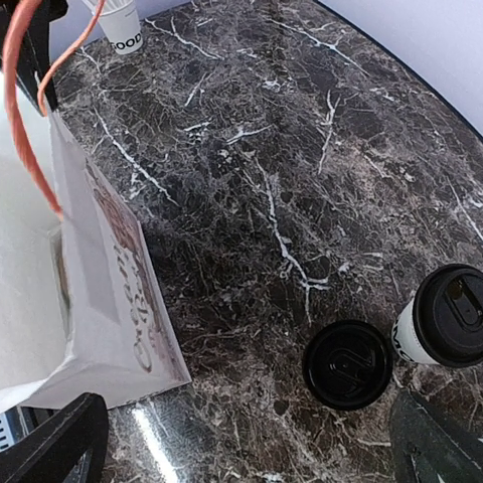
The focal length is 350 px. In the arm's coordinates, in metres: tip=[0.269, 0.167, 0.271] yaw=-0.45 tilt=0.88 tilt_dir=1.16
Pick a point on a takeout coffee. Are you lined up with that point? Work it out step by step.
Takeout coffee: pixel (453, 320)
Going straight down, the gripper lands at: (262, 400)
Offset right in the image ≈ 0.155 m
Offset up in the image ≈ 0.050 m
Image right, in the arm's axes = (cos(yaw), sin(yaw)) = (cos(-0.45), sin(-0.45)) = (0.900, -0.435)
Image up, in the arm's axes = (-sin(yaw), cos(yaw)) = (0.435, 0.900)
Move = offset right × image right + offset up × image up = 0.155 × (0.900, -0.435) + 0.050 × (0.435, 0.900) = (0.161, -0.022) m
New position = tip + move = (0.269, 0.167) + (0.161, -0.022) = (0.430, 0.145) m
Length of the move = √(0.161² + (-0.022)²) = 0.162 m
Lined up (within 0.02 m)? 0.162 ≥ 0.02, so no
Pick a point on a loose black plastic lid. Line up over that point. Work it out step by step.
Loose black plastic lid: pixel (347, 365)
Going straight down, the gripper lands at: (262, 400)
Offset right in the image ≈ 0.086 m
Offset up in the image ≈ 0.031 m
Image right, in the arm's axes = (cos(yaw), sin(yaw)) = (cos(-0.45), sin(-0.45)) = (0.900, -0.435)
Image up, in the arm's axes = (-sin(yaw), cos(yaw)) = (0.435, 0.900)
Move = offset right × image right + offset up × image up = 0.086 × (0.900, -0.435) + 0.031 × (0.435, 0.900) = (0.091, -0.010) m
New position = tip + move = (0.269, 0.167) + (0.091, -0.010) = (0.360, 0.157) m
Length of the move = √(0.091² + (-0.010)²) = 0.092 m
Lined up before moving (within 0.02 m)? 0.092 ≥ 0.02, so no
